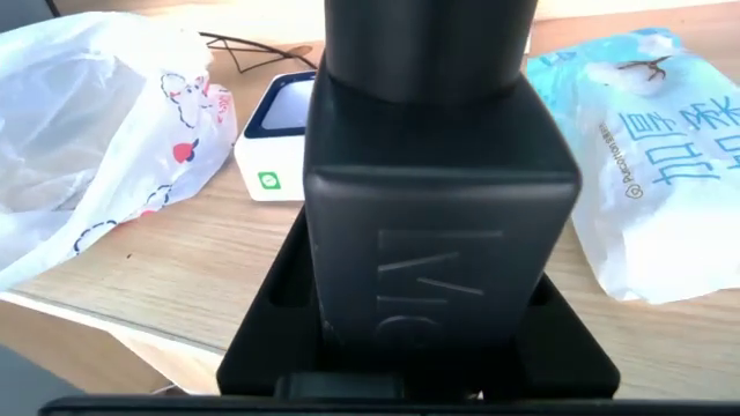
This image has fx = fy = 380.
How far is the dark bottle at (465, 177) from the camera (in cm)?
5.1
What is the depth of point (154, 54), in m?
0.44
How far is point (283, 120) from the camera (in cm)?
31.1
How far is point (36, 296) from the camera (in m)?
0.31
